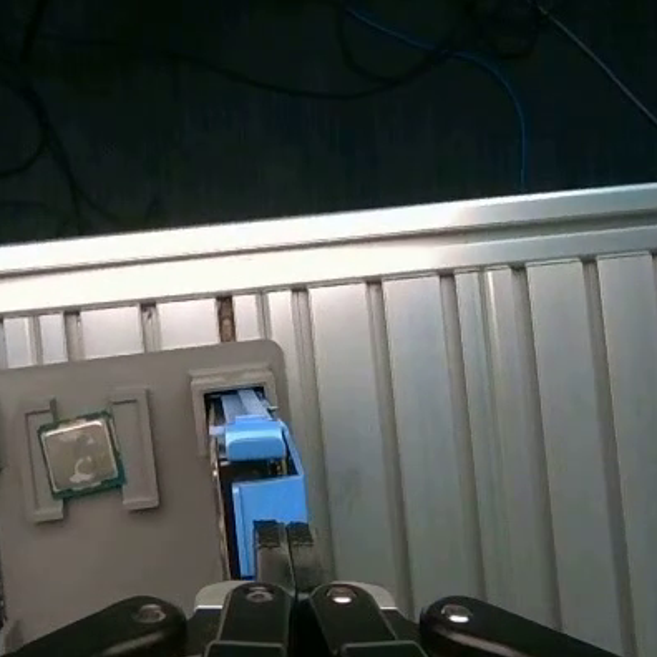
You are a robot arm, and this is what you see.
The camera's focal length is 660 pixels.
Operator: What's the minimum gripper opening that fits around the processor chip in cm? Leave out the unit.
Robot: 4
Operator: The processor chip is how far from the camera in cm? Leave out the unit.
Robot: 32
